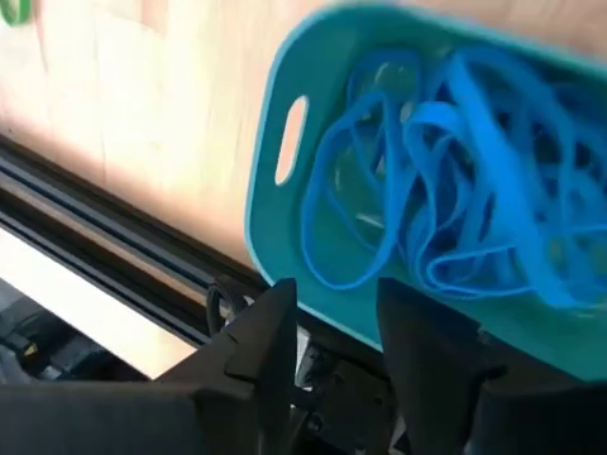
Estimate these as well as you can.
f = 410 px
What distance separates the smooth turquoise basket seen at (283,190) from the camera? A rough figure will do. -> 15 cm.
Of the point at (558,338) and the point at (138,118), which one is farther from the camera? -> The point at (138,118).
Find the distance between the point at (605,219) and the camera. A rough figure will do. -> 12 cm.
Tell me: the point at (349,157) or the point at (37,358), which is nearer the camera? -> The point at (349,157).
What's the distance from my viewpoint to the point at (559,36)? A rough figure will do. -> 13 cm.
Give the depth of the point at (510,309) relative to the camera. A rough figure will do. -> 16 cm.
